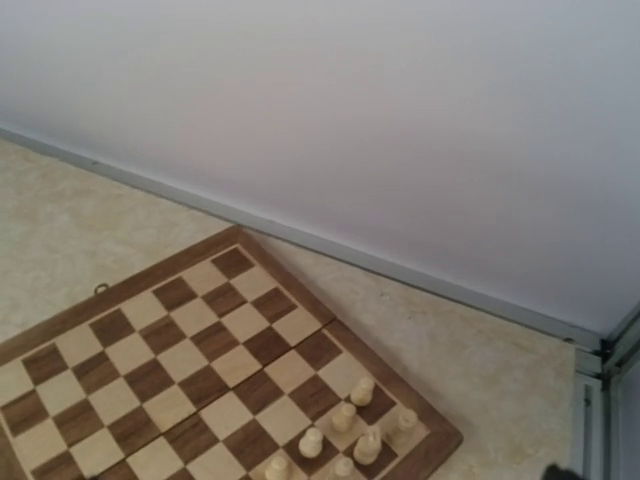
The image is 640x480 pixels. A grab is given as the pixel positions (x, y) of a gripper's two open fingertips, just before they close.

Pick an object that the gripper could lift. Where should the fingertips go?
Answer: [[334, 445], [398, 458]]

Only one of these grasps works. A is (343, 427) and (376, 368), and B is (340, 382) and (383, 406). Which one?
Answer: B

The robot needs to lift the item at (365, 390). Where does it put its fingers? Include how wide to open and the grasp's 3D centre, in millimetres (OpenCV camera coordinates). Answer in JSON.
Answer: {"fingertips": [[340, 384], [383, 402]], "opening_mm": 36, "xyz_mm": [35, 117, 381]}

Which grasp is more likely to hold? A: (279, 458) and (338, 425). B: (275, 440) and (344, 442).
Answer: B

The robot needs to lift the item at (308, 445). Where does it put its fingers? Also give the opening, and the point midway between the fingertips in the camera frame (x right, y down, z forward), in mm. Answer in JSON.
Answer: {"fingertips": [[286, 436], [335, 450]], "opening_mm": 36, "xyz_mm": [-3, 144, 348]}

